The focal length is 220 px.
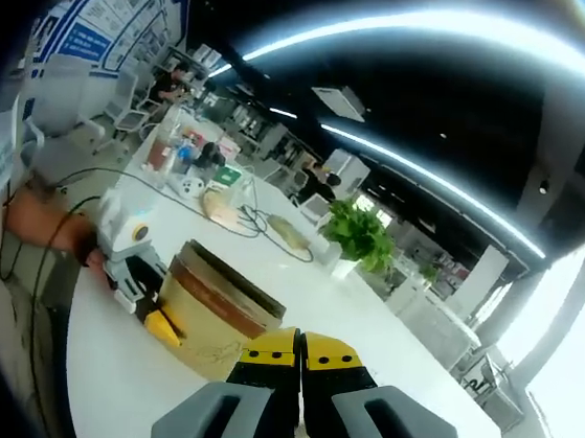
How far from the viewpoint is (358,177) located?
5411 mm

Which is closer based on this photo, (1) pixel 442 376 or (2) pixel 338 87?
(1) pixel 442 376

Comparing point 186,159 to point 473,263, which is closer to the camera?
point 186,159

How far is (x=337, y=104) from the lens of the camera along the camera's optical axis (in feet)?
12.570

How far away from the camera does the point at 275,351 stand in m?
0.080

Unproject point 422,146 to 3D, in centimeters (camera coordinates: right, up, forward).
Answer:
(232.8, 133.6, 340.1)

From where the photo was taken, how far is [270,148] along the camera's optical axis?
585.2 cm

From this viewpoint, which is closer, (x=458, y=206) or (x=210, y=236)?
(x=210, y=236)

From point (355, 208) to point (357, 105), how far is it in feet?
11.353

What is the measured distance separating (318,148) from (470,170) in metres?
4.079

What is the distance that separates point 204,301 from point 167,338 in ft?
0.272

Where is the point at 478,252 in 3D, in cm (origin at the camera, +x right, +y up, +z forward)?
(494.8, -87.8, 436.8)

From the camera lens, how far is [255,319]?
19.2 cm

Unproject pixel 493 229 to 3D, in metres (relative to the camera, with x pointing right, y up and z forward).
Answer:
(4.439, -0.205, 3.447)

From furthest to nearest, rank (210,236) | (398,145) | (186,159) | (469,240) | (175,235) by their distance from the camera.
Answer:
(469,240) → (398,145) → (186,159) → (210,236) → (175,235)

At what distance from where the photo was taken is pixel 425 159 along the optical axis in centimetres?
367.2

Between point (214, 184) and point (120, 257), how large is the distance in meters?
0.557

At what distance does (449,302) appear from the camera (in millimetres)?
3905

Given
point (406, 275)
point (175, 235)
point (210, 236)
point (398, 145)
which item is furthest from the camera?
point (398, 145)

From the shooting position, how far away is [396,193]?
543.3cm

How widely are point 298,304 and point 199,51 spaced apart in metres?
6.409

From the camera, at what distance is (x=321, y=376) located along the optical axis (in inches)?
2.69

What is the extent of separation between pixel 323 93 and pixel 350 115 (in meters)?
0.675
